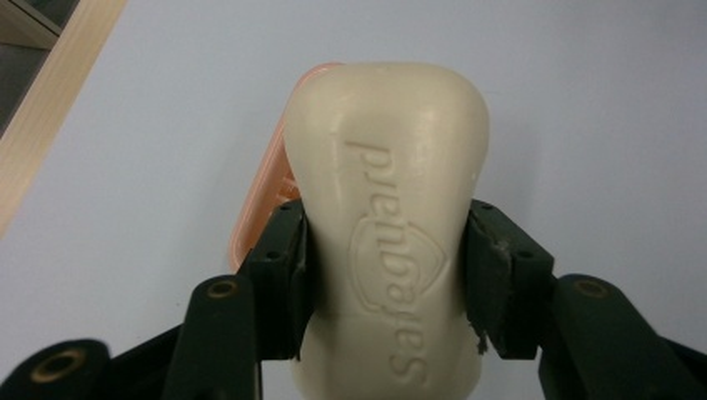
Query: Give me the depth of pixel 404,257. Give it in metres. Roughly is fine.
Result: Roughly 0.08 m from the viewpoint.
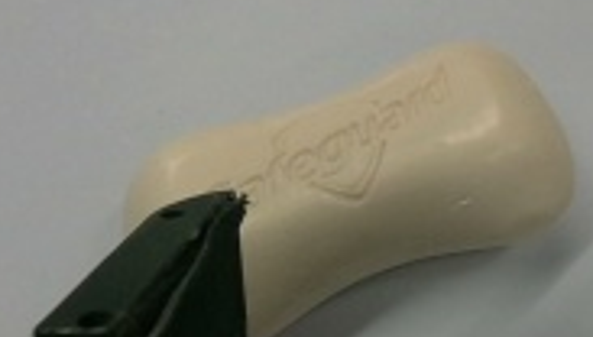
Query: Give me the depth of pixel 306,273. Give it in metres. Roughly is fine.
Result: Roughly 0.14 m from the viewpoint.
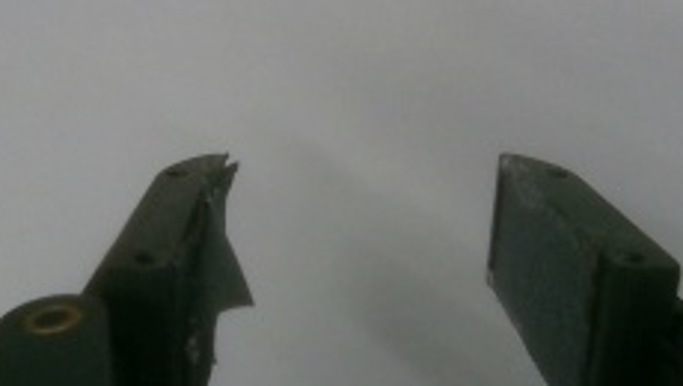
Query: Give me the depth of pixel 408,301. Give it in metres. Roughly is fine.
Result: Roughly 0.15 m from the viewpoint.
